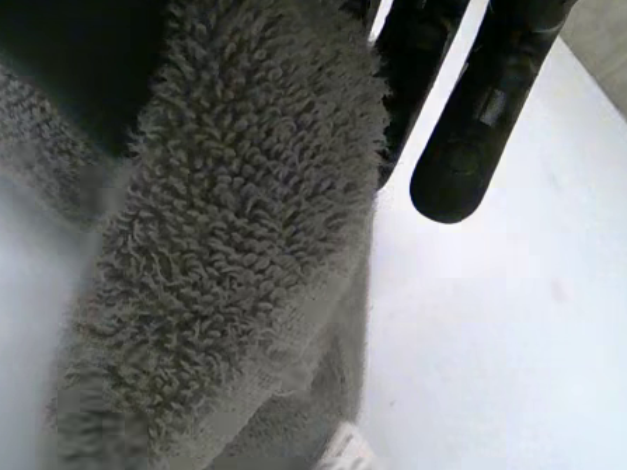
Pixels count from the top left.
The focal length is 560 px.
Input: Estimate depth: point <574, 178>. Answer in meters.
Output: 0.478
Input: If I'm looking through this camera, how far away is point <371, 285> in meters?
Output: 0.280
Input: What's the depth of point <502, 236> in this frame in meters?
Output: 0.368
